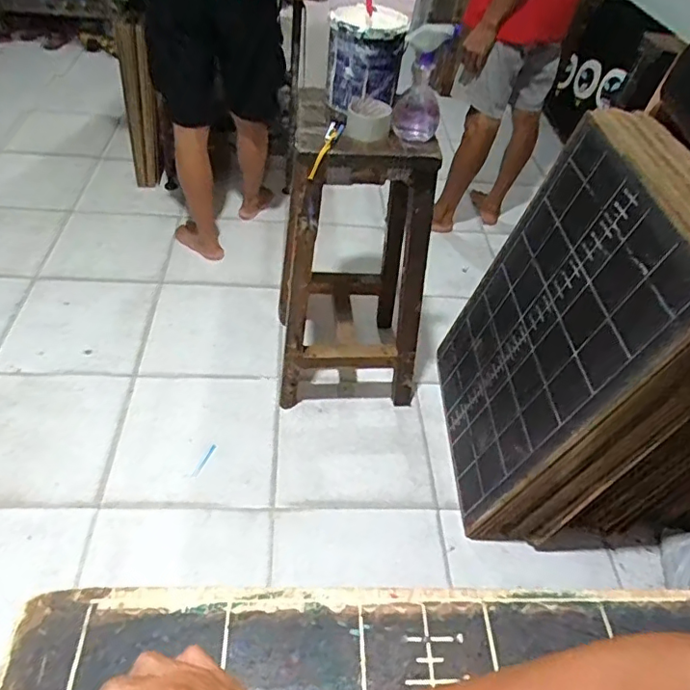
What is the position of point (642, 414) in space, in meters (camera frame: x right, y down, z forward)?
(0.538, 0.126, 0.989)

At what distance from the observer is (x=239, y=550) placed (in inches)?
48.99

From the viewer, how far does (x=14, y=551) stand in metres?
1.181

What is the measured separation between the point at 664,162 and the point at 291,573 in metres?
1.136

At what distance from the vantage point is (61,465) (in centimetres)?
132.4

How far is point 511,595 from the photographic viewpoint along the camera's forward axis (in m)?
0.447

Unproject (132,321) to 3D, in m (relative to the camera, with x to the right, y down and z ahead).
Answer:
(-0.709, -0.079, 1.823)

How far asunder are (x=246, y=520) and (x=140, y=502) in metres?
0.261

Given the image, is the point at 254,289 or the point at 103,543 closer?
the point at 103,543

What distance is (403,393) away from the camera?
153.1 cm

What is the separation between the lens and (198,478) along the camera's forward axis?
1.361 meters

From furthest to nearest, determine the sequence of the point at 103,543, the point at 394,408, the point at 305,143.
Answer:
the point at 394,408
the point at 103,543
the point at 305,143

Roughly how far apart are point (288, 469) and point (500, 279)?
0.734m

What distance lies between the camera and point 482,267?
2104 millimetres

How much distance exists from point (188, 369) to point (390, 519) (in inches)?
27.69

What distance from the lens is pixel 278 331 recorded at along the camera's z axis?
5.489 feet

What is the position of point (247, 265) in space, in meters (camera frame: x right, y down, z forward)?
(-0.365, -0.297, 2.039)

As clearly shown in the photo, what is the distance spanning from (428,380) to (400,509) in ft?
1.520

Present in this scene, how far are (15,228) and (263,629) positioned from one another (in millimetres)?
2132

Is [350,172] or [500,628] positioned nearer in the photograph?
[500,628]

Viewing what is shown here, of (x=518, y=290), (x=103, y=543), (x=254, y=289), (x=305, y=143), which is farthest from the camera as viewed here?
(x=254, y=289)

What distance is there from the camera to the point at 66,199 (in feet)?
7.011

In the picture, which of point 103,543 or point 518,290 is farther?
point 518,290
